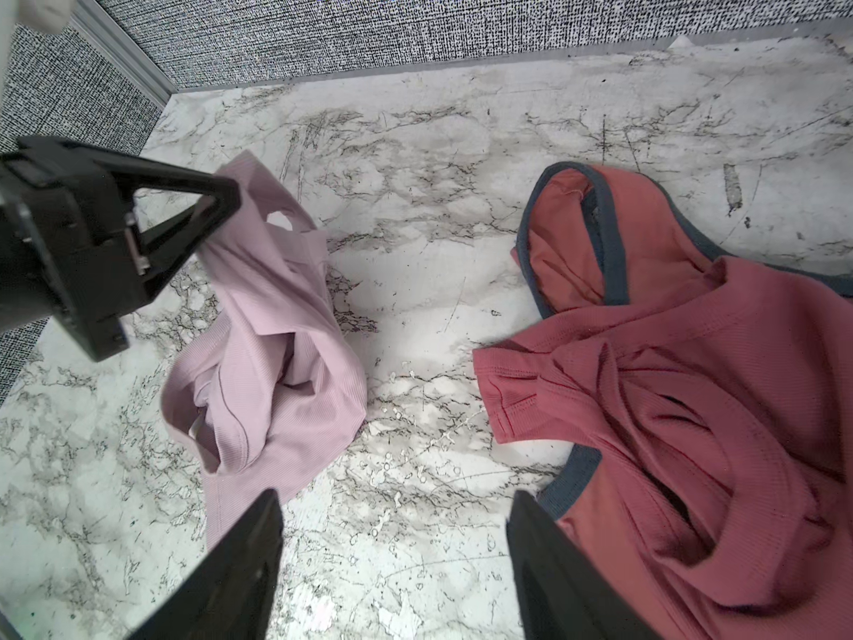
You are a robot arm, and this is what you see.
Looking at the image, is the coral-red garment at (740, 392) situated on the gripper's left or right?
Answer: right
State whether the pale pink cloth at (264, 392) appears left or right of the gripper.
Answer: left
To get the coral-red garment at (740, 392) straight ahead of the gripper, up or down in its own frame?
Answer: down
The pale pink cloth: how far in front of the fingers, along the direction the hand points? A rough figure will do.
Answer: about 16 cm
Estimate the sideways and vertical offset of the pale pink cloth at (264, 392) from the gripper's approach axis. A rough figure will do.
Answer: 10 cm left, 9 cm down
